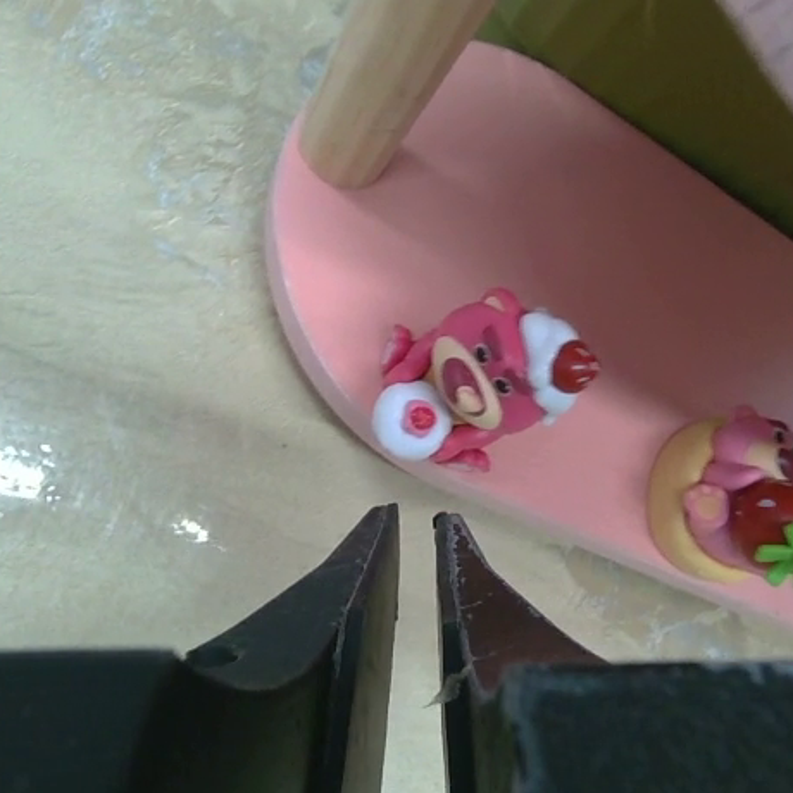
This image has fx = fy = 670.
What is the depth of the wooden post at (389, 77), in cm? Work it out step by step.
Physical size ≈ 2.7 cm
Endpoints: (337, 42), (426, 102)
Size in pixels = √((426 − 337)² + (102 − 42)²) = 107 px
Distance from the camera = focal length × physical size ÷ size in pixels = 670 × 2.7 ÷ 107 = 16.9 cm
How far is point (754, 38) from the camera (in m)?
0.070
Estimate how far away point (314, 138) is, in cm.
20.2
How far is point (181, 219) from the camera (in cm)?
22.0
